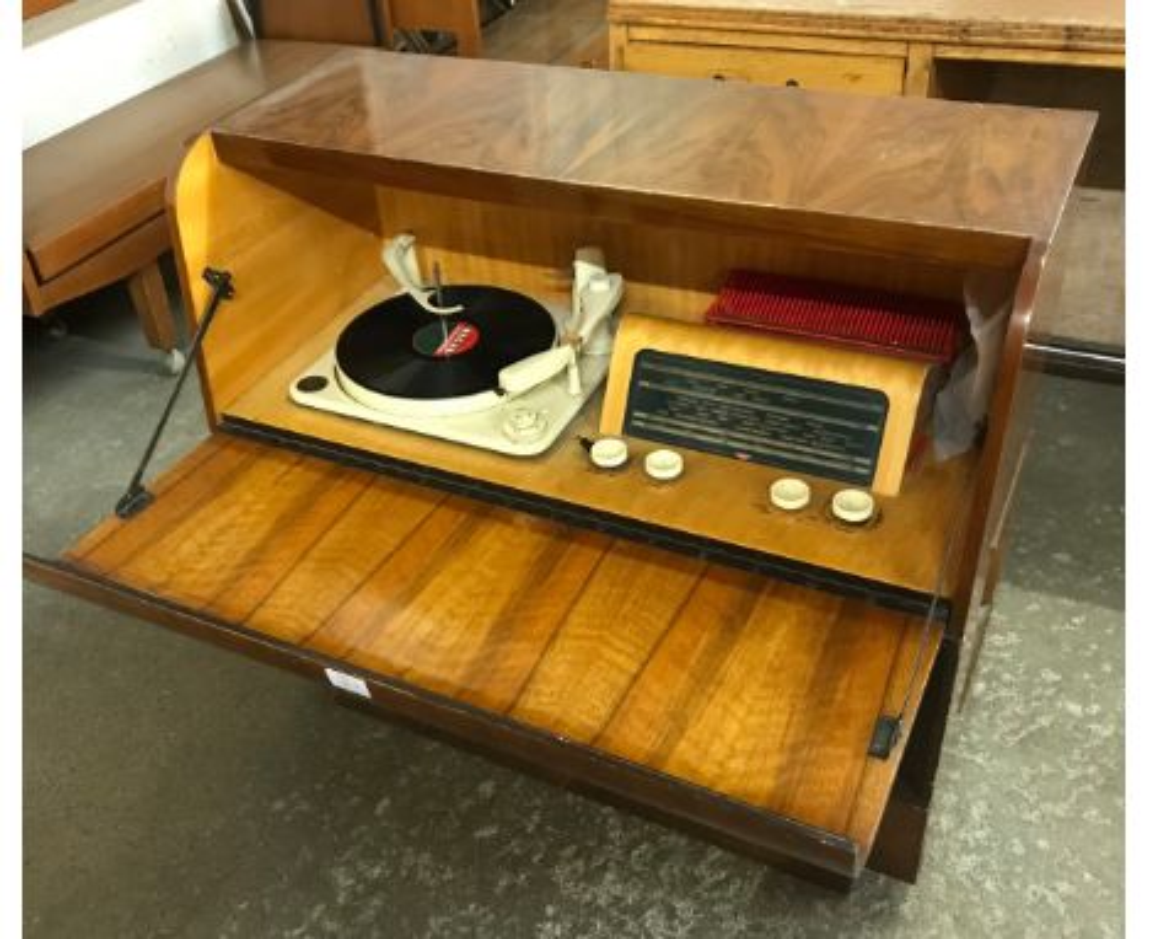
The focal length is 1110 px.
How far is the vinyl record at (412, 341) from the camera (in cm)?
126.2
